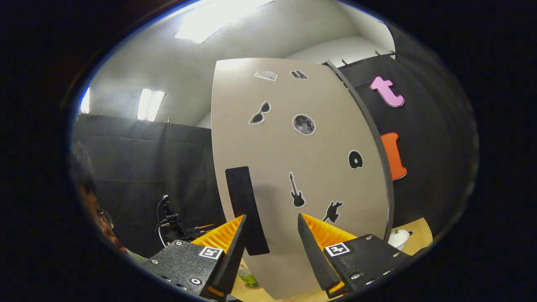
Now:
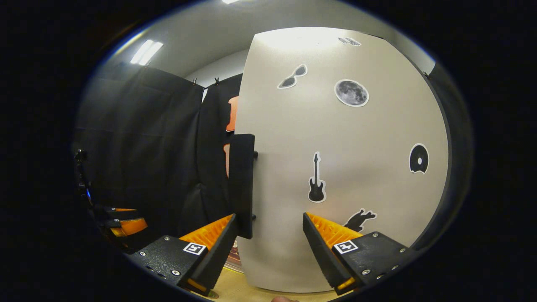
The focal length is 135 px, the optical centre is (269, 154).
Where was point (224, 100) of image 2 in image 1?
hidden
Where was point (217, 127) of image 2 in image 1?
hidden
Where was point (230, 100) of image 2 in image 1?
hidden
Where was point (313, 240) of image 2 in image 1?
on the gripper
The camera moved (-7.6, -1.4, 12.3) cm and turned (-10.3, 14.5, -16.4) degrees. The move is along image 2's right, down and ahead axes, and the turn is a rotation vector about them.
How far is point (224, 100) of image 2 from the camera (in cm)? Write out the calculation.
In image 1: hidden, so can't triangulate
Depth ≈ 94.6 cm
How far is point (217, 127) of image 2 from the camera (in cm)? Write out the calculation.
In image 1: hidden, so can't triangulate
Depth ≈ 90.9 cm
